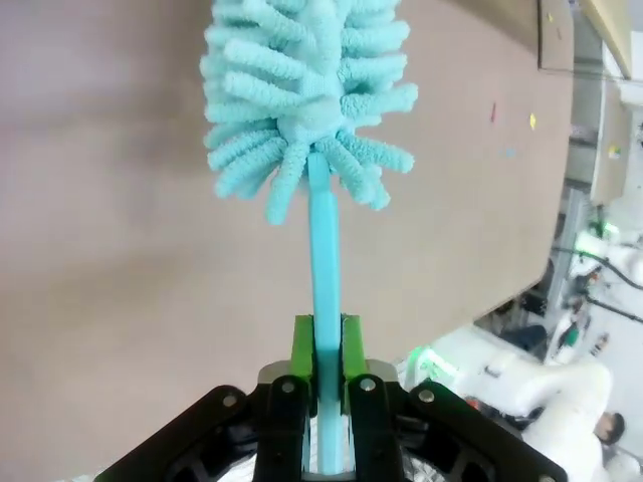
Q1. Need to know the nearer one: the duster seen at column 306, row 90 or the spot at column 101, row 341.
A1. The duster seen at column 306, row 90

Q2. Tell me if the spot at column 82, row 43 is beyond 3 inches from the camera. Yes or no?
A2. Yes

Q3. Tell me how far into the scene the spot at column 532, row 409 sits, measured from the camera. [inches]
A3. 22.0 inches

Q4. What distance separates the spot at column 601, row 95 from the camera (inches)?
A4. 42.7 inches

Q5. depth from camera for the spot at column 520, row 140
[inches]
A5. 18.6 inches

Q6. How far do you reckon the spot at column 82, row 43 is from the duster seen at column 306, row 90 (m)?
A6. 0.159 metres

